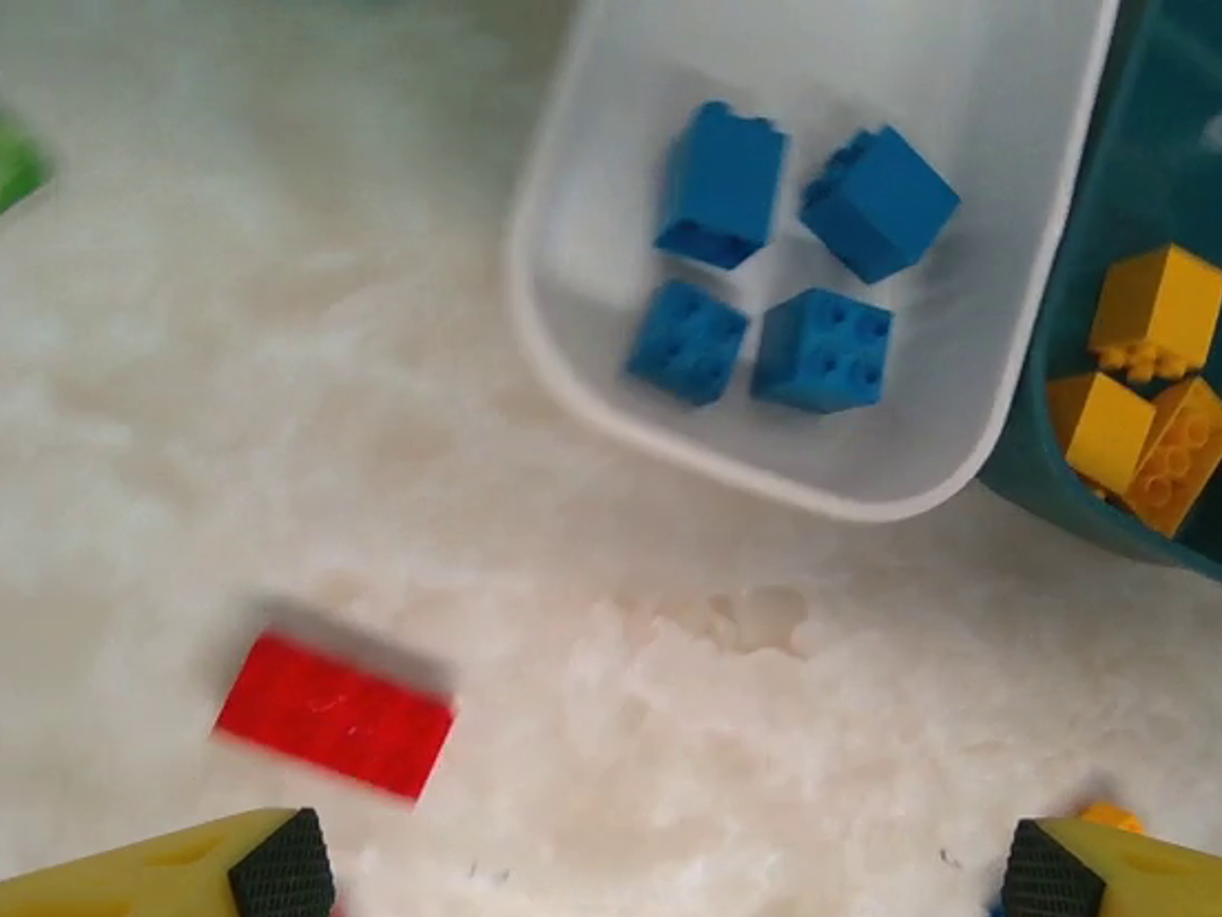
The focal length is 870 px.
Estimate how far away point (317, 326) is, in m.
0.28
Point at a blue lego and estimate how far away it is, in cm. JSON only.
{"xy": [879, 204], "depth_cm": 29.8}
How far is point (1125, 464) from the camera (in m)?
0.33
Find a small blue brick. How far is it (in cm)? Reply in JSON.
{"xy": [691, 333], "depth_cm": 28.9}
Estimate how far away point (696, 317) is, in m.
0.29
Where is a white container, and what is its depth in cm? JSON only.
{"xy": [988, 83], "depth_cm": 33.2}
